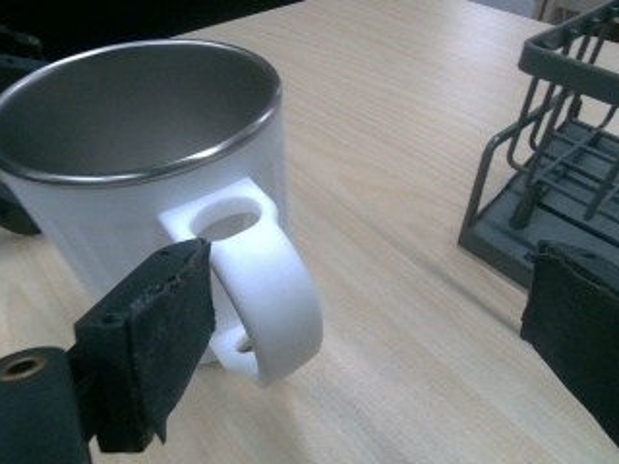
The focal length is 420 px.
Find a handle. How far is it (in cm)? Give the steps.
Pixel: (275, 323)
Opposite edges: (211, 194), (286, 374)
Size in the image = sqrt((286 - 211)**2 + (374 - 194)**2) = 195 px
True size ~ 5.0 cm
Distance from the camera = focal length * true size / size in the image = 420 * 5.0 / 195 = 10.8 cm
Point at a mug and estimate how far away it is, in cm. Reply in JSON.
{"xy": [132, 136], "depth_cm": 14.0}
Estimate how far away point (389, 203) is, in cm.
24.4
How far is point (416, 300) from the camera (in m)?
0.197
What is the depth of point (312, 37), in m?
0.420
